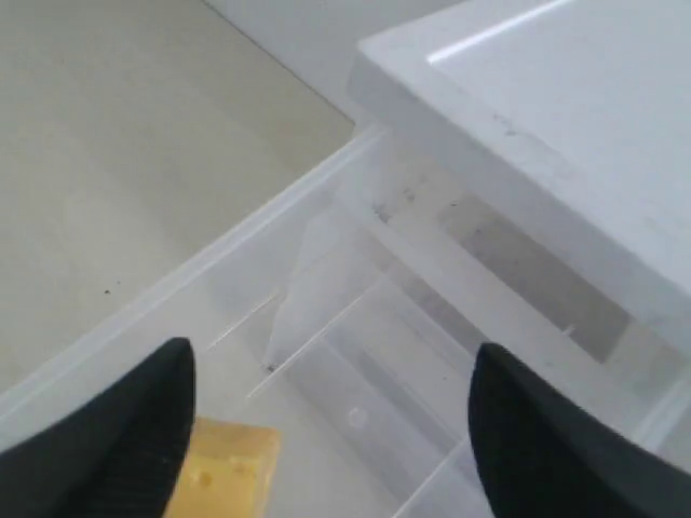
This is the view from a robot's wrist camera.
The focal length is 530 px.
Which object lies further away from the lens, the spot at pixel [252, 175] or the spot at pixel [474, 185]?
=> the spot at pixel [252, 175]
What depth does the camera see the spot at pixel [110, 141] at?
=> ~0.484 m
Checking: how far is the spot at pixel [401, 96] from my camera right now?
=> ~0.185 m
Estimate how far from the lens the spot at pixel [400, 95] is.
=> ~0.185 m
